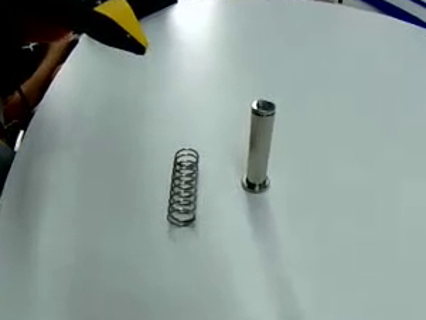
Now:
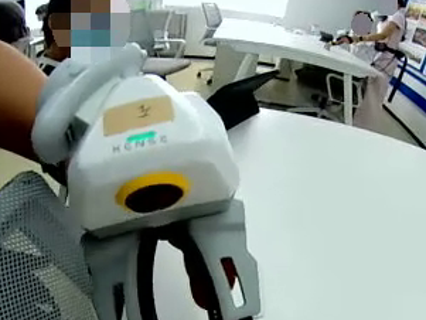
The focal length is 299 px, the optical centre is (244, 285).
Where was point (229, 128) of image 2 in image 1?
[142, 17]
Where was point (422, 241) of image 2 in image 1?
[383, 65]
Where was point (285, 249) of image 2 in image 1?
[202, 78]
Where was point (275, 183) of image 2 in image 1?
[192, 39]
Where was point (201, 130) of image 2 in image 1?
moved
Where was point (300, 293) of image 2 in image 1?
[223, 107]
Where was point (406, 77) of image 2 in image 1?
out of view
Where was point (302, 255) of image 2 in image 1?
[224, 78]
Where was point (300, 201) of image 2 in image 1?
[222, 45]
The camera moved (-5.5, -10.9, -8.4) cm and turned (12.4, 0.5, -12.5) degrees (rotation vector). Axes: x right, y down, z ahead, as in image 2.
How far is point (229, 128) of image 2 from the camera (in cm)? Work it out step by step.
Match in image 1: (142, 17)
Lens distortion: too large to triangulate
Estimated depth ≈ 54.3 cm
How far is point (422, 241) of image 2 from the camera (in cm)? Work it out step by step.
Match in image 1: (383, 65)
Lens distortion: too large to triangulate
Estimated depth ≈ 42.9 cm
